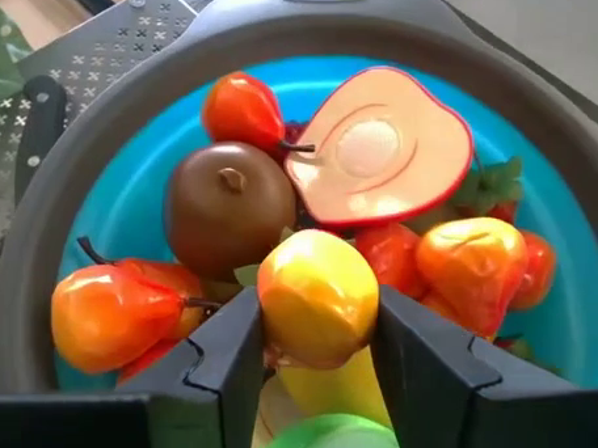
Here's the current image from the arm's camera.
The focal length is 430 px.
<question>Work out how far the brown kiwi @ (x=230, y=206) is from the camera's viewpoint. Report lengths in inches.</question>
<answer>5.2 inches</answer>
<question>Not the pixel distance, the real one: how far is the halved fruit @ (x=380, y=147) from the yellow-orange fruit @ (x=315, y=295), in inches?</question>
<answer>2.6 inches</answer>
<question>Work out how far the halved fruit @ (x=380, y=147) is from the camera's viewpoint. Report lengths in inches.</question>
<answer>5.4 inches</answer>
<question>Between the yellow-orange fruit @ (x=315, y=295) and pixel (x=592, y=277), which is at greater depth?</question>
<answer>pixel (x=592, y=277)</answer>
<question>what is distance of pixel (x=76, y=417) to the camera
Report lengths in inches.</question>
<answer>1.3 inches</answer>
